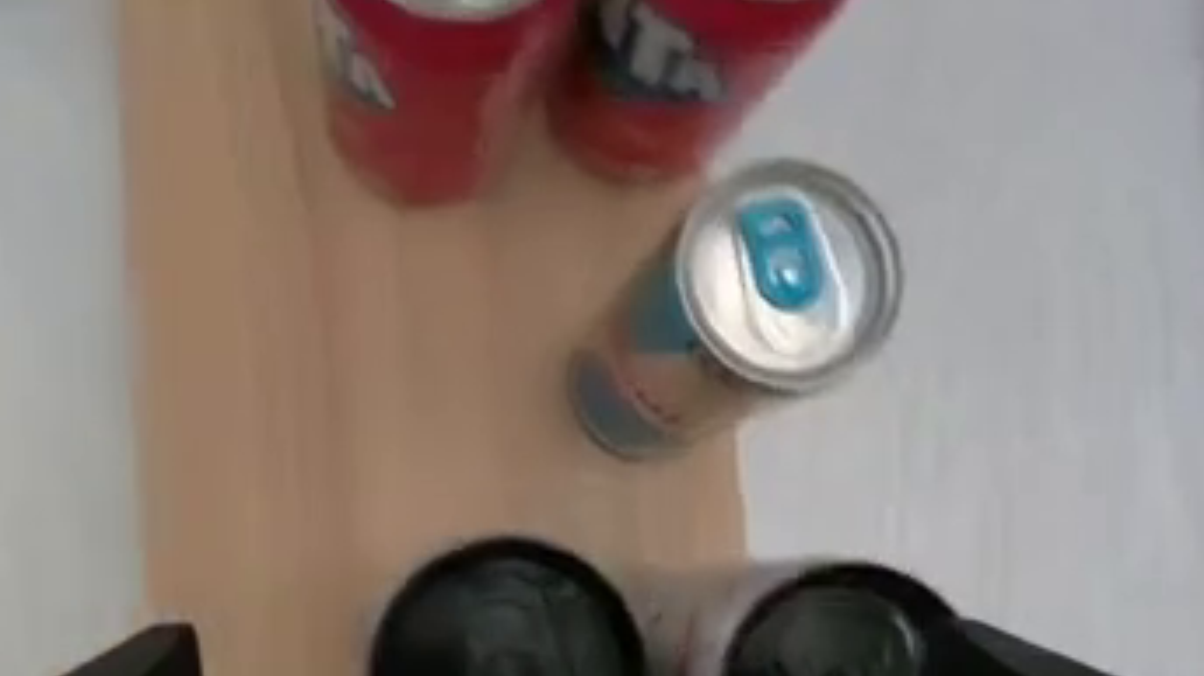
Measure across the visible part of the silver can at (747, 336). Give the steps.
Actual span ≈ 4.5 cm
Edges: (660, 249), (806, 395)
Span in the image = sqrt((806 - 660)^2 + (395 - 249)^2) = 206 px
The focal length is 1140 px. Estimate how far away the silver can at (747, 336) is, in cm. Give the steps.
Distance from the camera = focal length * actual span / span in the image = 1140 * 4.5 / 206 = 24.9 cm
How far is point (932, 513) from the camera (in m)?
0.428
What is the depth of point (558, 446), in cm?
37.2
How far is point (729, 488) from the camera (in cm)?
37.6
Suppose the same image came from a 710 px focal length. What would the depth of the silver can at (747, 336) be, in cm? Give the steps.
Distance from the camera = focal length * actual span / span in the image = 710 * 4.5 / 206 = 15.5 cm
